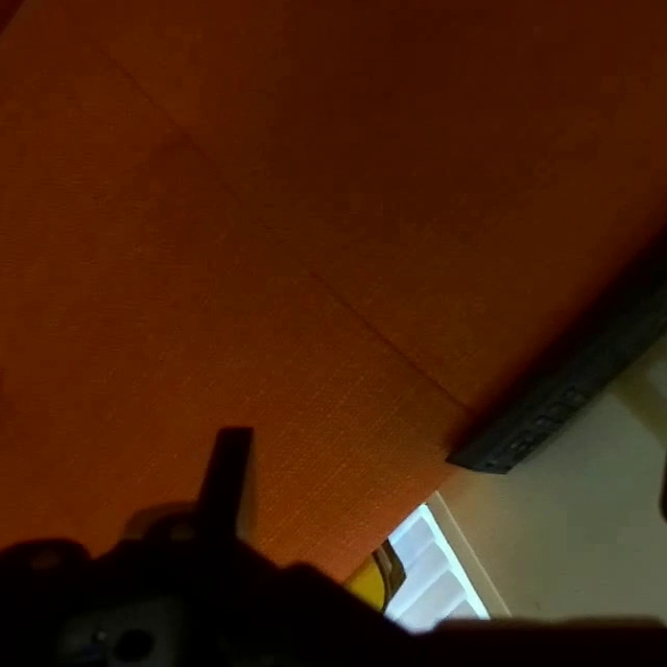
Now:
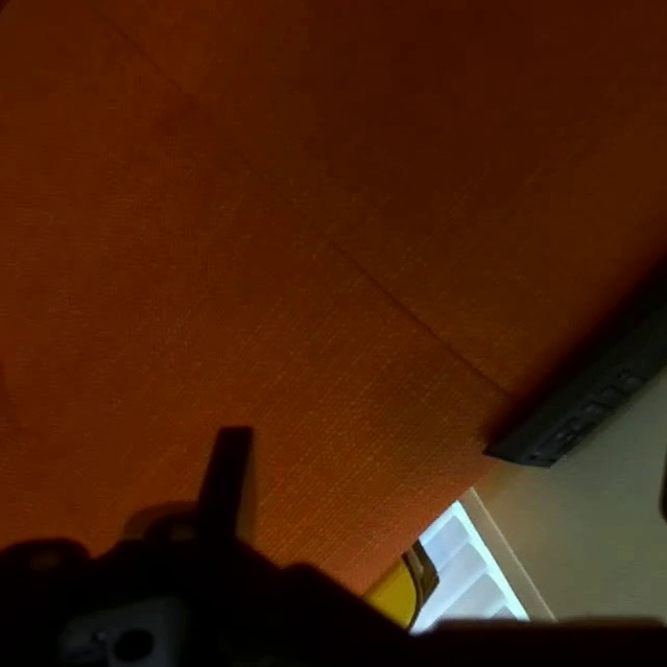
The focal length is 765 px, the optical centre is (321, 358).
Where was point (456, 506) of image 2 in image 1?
[422, 509]
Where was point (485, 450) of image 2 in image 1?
[447, 458]
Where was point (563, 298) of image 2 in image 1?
[516, 323]
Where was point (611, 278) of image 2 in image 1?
[559, 306]
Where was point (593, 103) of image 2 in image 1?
[543, 153]
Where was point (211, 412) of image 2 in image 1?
[200, 422]
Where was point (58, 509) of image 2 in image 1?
[55, 510]
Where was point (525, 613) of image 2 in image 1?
[484, 608]
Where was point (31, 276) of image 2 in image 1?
[31, 292]
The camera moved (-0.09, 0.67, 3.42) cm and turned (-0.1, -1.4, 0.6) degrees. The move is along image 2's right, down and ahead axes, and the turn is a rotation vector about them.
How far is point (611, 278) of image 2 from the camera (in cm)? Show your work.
In image 1: (559, 306)
Lens distortion: small
With the camera's turn undone = (559, 306) rotated by (0.1, 1.4, -0.6) degrees = (579, 302)
Disparity in x = 579 - 611 = -32 px
Pixels from centre = 579 - 321 = 258 px
Depth = (focal length · move right - pixels from centre · move ahead) / disparity = (765 · (-0.09) - 258 · 3.42) / (-32) = (-68.85 - 882.36) / (-32) = -951.21 / (-32) = 29.7 cm
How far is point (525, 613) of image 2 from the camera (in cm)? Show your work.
In image 1: (484, 608)
Lens distortion: small
With the camera's turn undone = (484, 608) rotated by (0.1, 1.4, -0.6) degrees = (506, 606)
Disparity in x = 506 - 525 = -19 px
Pixels from centre = 506 - 321 = 185 px
Depth = (focal length · move right - pixels from centre · move ahead) / disparity = (765 · (-0.09) - 185 · 3.42) / (-19) = (-68.85 - 632.7) / (-19) = -701.55 / (-19) = 36.9 cm
